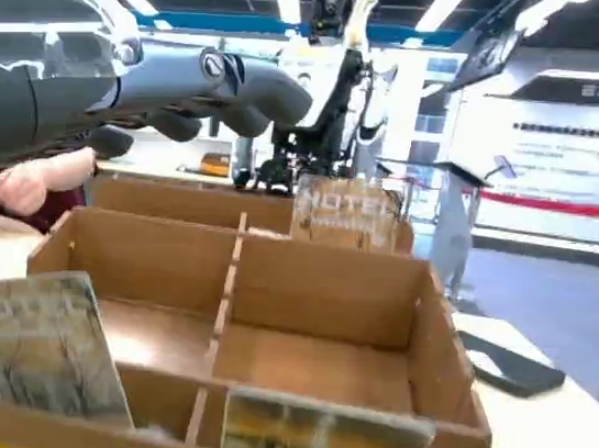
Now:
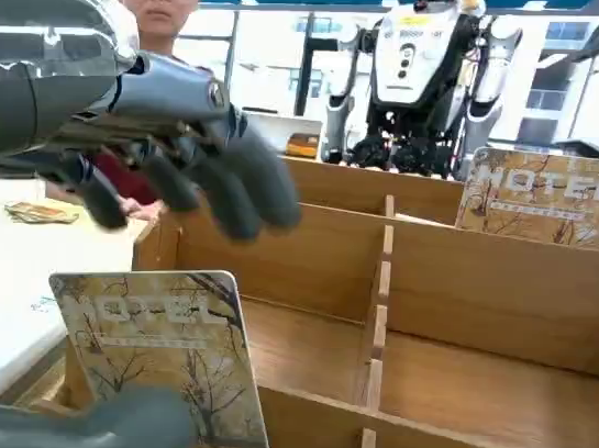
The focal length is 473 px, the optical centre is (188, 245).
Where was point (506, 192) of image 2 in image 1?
[322, 210]
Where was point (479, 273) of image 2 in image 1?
[307, 274]
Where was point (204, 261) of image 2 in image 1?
[93, 273]
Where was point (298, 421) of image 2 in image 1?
[151, 389]
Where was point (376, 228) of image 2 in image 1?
[230, 240]
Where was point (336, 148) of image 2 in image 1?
[245, 167]
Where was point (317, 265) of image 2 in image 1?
[185, 272]
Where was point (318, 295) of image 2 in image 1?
[188, 298]
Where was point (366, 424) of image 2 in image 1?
[199, 386]
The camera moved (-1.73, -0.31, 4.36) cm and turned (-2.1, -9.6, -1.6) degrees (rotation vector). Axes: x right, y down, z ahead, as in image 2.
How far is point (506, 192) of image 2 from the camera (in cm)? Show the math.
Match in image 1: (322, 210)
Lens distortion: small
With the camera's turn undone = (322, 210) rotated by (2.1, 9.6, 1.6) degrees = (415, 195)
Disparity in x = 415 - 506 = -91 px
Pixels from centre = 415 - 188 = 227 px
Depth = (focal length × move right - pixels from centre × move ahead) / disparity = (473 × (-1.73) - 227 × 4.36) / (-91) = (-818.29 - 989.72) / (-91) = -1808.01 / (-91) = 19.9 cm
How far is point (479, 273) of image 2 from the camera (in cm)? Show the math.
Match in image 1: (307, 274)
Lens distortion: small
With the camera's turn undone = (307, 274) rotated by (2.1, 9.6, 1.6) degrees = (395, 262)
Disparity in x = 395 - 479 = -84 px
Pixels from centre = 395 - 188 = 207 px
Depth = (focal length × move right - pixels from centre × move ahead) / disparity = (473 × (-1.73) - 207 × 4.36) / (-84) = (-818.29 - 902.52) / (-84) = -1720.81 / (-84) = 20.5 cm
